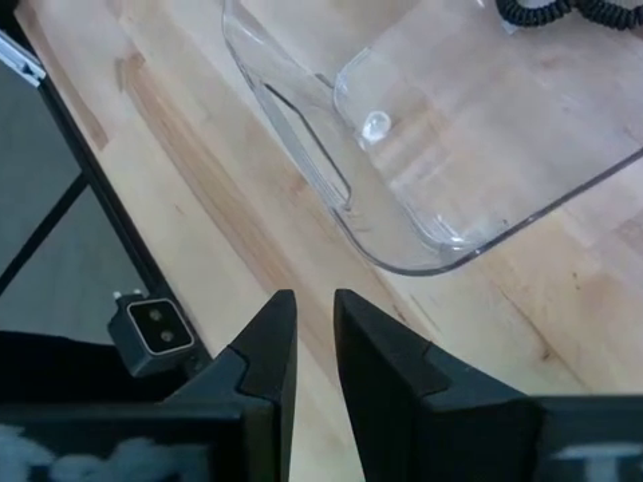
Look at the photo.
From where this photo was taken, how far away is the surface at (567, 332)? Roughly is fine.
Roughly 24 centimetres.

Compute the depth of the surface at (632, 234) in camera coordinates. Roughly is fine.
It's about 23 centimetres away.

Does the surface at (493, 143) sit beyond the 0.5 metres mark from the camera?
no

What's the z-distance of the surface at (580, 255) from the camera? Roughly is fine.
The depth is 24 centimetres.

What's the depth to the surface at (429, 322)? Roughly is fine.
It's roughly 26 centimetres from the lens.

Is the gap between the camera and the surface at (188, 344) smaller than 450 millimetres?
yes

